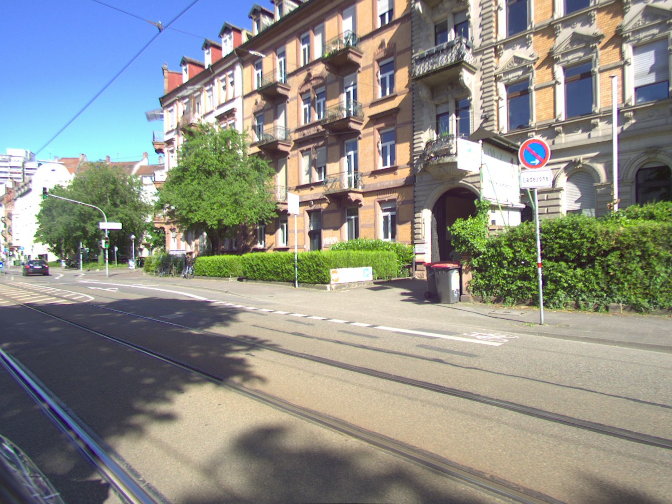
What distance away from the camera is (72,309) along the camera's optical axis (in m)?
14.0

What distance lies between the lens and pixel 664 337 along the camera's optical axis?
269 inches

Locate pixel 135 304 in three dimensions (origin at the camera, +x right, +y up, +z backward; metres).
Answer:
(-6.94, -1.77, -14.81)

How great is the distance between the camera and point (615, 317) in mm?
8829

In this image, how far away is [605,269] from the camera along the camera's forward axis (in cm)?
914

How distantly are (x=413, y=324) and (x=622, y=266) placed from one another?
15.2 ft

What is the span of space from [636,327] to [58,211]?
58.6 meters

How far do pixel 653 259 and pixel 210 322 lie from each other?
9.80 m

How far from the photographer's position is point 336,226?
2384cm

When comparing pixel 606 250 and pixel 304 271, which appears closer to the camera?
pixel 606 250

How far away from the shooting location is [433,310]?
36.7 ft

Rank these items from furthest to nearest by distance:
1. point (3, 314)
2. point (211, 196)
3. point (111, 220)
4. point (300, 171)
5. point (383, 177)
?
point (111, 220) > point (300, 171) > point (211, 196) > point (383, 177) > point (3, 314)

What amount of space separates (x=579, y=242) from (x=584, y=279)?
81 centimetres

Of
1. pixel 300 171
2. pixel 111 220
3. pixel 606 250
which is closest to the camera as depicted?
pixel 606 250

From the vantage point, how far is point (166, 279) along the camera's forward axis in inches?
1138

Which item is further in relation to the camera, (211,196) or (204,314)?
(211,196)

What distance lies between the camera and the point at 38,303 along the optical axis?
54.2 feet

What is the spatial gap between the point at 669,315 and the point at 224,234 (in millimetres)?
22775

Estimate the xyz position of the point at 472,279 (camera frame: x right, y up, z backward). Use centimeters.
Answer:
(373, -73, -1129)

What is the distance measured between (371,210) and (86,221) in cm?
4206

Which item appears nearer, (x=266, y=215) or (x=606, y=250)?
(x=606, y=250)

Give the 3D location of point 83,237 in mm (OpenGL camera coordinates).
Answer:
(-29947, 1612, -50761)

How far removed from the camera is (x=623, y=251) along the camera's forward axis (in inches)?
352
